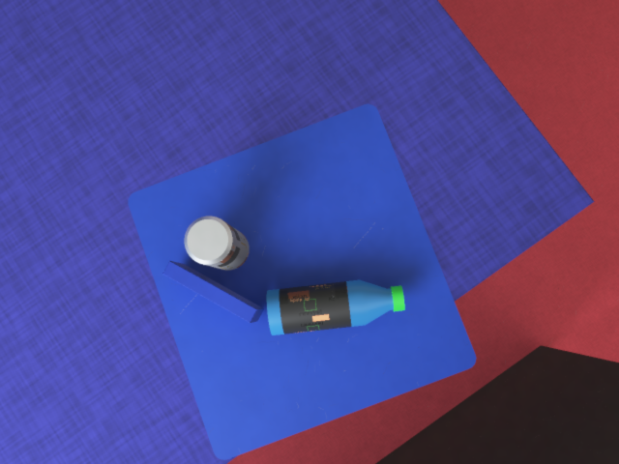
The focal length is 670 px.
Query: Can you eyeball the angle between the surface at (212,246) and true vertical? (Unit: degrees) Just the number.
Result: 90
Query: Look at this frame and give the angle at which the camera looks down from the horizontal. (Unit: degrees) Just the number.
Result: 83
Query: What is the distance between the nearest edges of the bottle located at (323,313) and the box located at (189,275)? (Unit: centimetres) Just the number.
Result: 1.0
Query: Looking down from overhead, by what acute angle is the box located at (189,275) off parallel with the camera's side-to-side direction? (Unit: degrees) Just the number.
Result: 29
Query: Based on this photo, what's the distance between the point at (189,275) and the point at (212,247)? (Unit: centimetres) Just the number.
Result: 8.1
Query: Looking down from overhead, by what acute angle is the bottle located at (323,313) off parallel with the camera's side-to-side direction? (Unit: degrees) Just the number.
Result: 6
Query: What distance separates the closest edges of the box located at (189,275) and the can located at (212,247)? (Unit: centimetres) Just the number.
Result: 1.7
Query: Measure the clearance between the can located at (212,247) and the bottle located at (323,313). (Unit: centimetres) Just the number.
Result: 4.8
